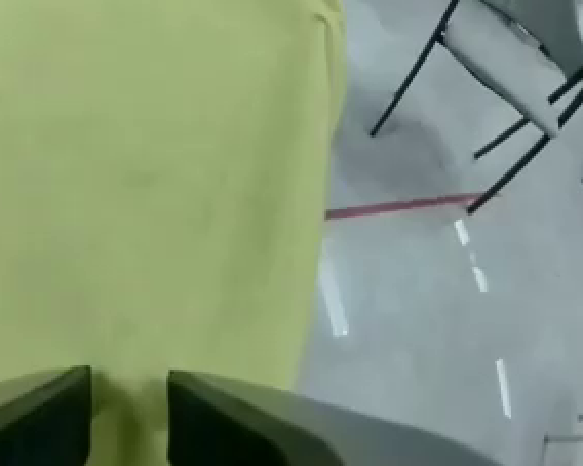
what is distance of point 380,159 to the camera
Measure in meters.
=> Approximately 1.174 m.
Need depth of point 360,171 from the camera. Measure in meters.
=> Approximately 1.112 m.
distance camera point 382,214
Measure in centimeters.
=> Approximately 106.7 cm.
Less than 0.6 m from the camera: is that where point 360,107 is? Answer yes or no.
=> No.
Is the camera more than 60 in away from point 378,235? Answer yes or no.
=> No.
